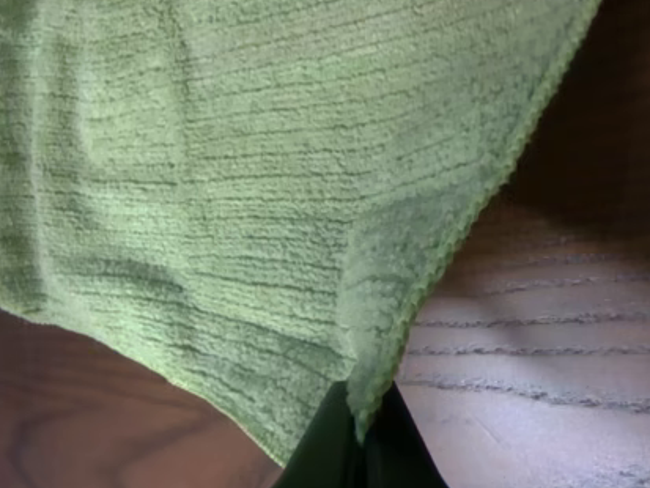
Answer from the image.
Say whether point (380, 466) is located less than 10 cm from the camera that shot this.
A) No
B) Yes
B) Yes
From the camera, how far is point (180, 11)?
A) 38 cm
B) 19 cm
B) 19 cm
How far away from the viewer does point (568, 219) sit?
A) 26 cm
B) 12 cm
B) 12 cm
